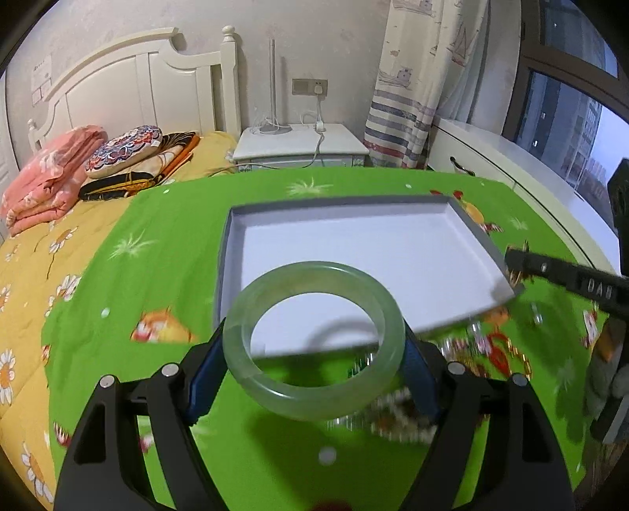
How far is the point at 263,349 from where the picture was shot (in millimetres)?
174

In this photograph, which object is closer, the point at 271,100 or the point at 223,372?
the point at 223,372

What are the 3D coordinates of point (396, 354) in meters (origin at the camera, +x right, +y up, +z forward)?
(0.033, -0.038, 0.088)

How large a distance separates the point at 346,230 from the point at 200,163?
0.78 metres

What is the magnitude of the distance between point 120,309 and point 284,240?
0.637 feet

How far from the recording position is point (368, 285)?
0.11m

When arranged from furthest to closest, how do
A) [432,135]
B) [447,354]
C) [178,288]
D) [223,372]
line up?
[432,135] > [178,288] > [447,354] > [223,372]

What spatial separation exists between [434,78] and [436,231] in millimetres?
634

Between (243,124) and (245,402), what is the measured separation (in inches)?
49.24

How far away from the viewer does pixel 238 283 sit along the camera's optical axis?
0.21 meters

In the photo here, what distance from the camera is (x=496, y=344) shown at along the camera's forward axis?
0.555 feet

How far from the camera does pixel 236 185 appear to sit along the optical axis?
0.35 metres

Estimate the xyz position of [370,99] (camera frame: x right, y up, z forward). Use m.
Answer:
(0.299, 0.839, 1.055)

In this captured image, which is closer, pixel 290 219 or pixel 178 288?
pixel 178 288

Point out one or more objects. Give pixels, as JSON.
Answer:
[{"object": "thick jade-green bangle", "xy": [315, 387]}, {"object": "white headboard", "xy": [134, 86]}]

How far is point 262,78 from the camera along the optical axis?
915mm

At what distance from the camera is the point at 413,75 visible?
69.3 cm

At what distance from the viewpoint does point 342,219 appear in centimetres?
28.7
